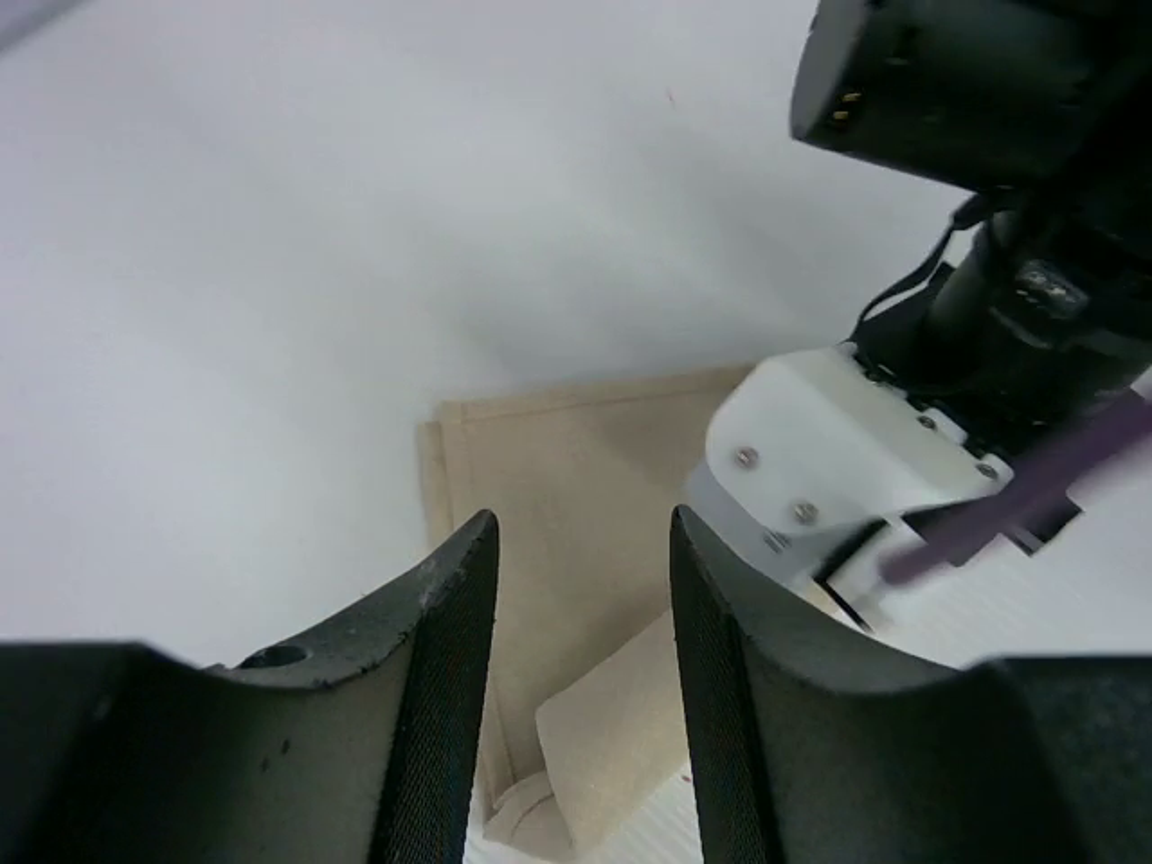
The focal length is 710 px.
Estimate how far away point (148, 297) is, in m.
0.334
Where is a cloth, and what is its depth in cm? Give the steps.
Location: (582, 468)
Edges: (580, 387), (630, 813)
Size in pixels = sqrt((630 - 580)^2 + (813 - 387)^2) = 429 px
Real size ≈ 17.9 cm
Depth = focal length * real size / size in pixels = 710 * 17.9 / 429 = 29.6 cm
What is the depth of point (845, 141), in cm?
15.7
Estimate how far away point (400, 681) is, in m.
0.072
